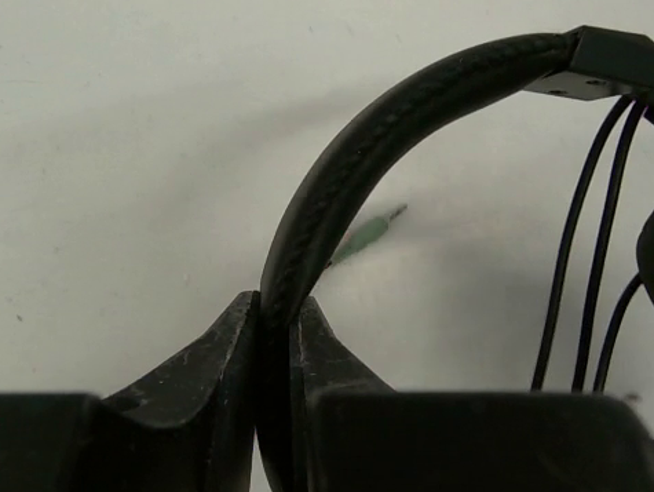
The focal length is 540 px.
[request] camera to the green-tipped plug seen at (365, 237) distance pls
(a) 6.1 centimetres (b) 12.9 centimetres (c) 2.8 centimetres (d) 27.6 centimetres
[reply] d
[request] need distance the white table seen at (75, 117) to point (609, 386)
(a) 63.4 centimetres (b) 30.5 centimetres
[reply] b
[request] At what distance from the camera does the headphones seen at (417, 97) appear?
(a) 62.0 centimetres (b) 35.4 centimetres (c) 20.2 centimetres (d) 11.5 centimetres
[reply] d
